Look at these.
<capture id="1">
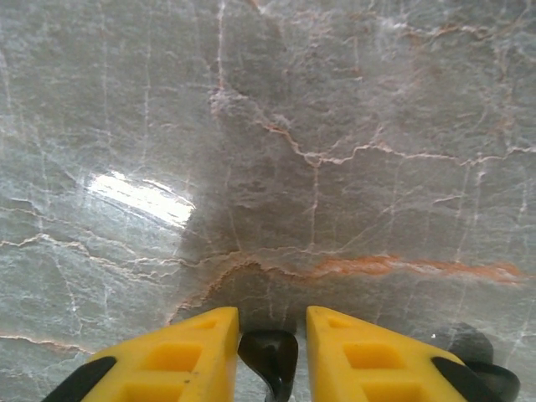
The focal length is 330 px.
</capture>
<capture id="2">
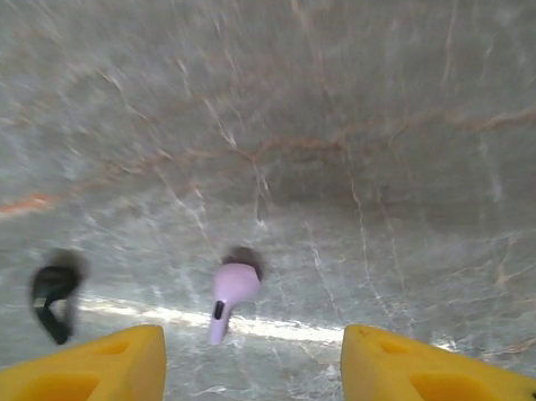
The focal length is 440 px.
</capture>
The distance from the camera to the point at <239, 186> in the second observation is 6.1 in.
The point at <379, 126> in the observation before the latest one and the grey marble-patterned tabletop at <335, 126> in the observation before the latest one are 0.4 in apart.
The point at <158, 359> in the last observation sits 3.5 in from the camera.
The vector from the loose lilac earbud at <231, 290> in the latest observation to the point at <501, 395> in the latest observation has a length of 3.8 in.
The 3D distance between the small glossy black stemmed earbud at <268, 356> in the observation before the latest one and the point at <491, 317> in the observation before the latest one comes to 2.4 in.
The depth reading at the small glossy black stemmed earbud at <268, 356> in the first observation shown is 3.4 in.
